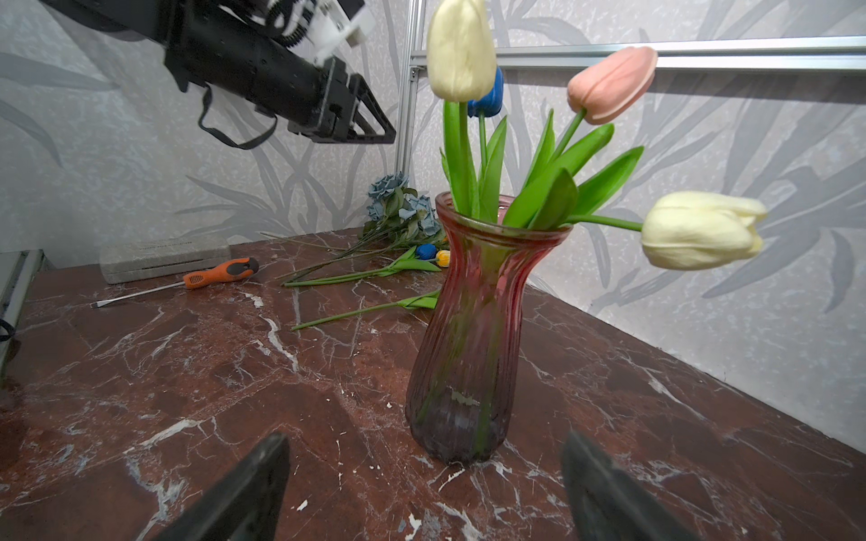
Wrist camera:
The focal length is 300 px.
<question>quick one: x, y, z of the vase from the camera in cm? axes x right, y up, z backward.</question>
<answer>(3.4, -7.3, -24.1)</answer>
